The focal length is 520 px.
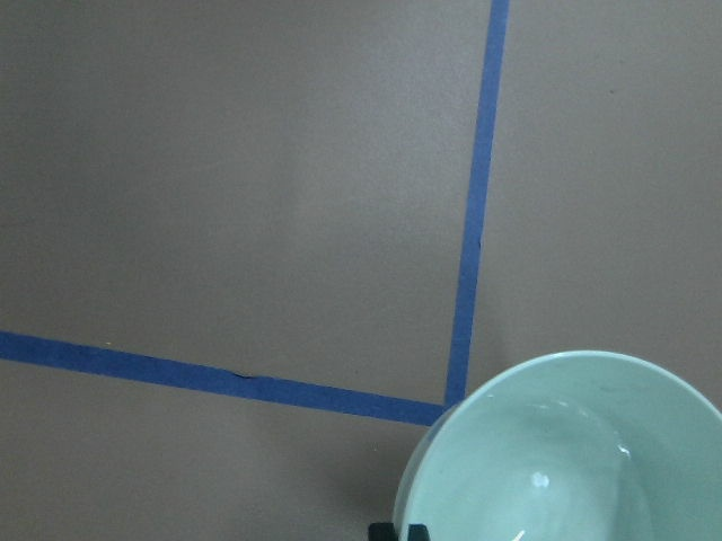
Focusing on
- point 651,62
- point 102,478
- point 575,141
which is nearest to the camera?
point 102,478

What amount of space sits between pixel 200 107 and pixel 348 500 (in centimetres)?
17.8

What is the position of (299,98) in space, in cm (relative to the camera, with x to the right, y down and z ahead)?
(-2.8, -7.8, 23.6)

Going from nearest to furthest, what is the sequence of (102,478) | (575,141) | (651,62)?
(102,478), (575,141), (651,62)

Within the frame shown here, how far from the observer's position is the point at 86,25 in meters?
0.215

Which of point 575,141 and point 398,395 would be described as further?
point 575,141

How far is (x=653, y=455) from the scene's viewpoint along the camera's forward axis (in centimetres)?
19.8

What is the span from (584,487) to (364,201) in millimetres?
150

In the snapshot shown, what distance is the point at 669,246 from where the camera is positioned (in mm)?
282

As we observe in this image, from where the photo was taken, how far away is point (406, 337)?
0.236 m

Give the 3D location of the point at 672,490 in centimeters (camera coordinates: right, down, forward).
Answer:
(11.6, 8.1, 19.4)

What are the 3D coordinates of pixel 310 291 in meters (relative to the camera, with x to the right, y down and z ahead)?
(-0.022, 0.008, 0.227)

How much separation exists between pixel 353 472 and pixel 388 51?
0.194m

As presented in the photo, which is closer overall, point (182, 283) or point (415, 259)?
point (182, 283)

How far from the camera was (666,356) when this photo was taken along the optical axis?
0.894ft

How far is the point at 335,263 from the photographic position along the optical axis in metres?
0.231

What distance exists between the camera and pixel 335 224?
233 mm

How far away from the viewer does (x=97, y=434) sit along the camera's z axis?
198 millimetres

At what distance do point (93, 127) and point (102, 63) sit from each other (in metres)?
0.028

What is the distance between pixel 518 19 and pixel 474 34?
0.094 ft

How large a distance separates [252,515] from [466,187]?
173 mm

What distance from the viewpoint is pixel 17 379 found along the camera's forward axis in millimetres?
193

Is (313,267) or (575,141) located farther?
(575,141)
